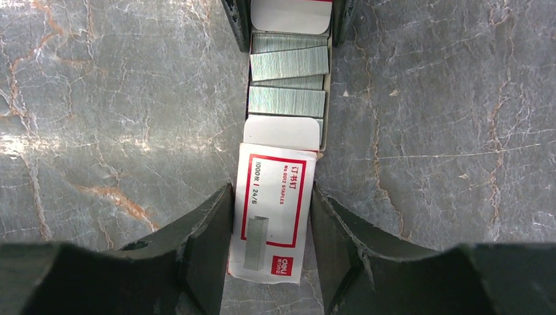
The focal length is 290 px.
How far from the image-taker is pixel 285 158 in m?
0.132

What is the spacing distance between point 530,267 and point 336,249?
6.0 centimetres

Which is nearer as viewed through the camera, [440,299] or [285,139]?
[440,299]

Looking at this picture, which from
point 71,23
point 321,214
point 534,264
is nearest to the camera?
point 534,264

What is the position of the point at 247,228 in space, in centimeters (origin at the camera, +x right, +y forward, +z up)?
(-1.5, 13.9, -3.4)

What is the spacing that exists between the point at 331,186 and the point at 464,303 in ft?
0.384

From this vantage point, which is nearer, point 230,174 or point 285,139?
point 285,139

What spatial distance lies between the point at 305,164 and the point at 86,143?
116mm

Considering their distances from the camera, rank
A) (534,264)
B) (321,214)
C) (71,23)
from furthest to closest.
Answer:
(71,23) > (321,214) > (534,264)

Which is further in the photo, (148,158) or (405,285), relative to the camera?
(148,158)

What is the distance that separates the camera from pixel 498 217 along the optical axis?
0.154 metres

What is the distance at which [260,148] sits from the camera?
132mm

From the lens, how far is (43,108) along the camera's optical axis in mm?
148

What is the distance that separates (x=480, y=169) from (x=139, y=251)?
0.532ft

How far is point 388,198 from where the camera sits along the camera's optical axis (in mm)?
153

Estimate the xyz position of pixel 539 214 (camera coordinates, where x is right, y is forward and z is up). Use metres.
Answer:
(0.139, 0.154, -0.030)

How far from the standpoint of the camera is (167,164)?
0.152m

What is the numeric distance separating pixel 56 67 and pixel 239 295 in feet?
0.508

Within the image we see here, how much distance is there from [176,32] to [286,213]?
4.08 inches

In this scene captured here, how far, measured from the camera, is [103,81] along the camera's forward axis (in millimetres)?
145

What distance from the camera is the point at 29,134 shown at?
15.0 centimetres

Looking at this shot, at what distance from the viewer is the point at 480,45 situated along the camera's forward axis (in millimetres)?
141

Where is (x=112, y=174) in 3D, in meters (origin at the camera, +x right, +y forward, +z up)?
(-0.089, 0.153, -0.009)
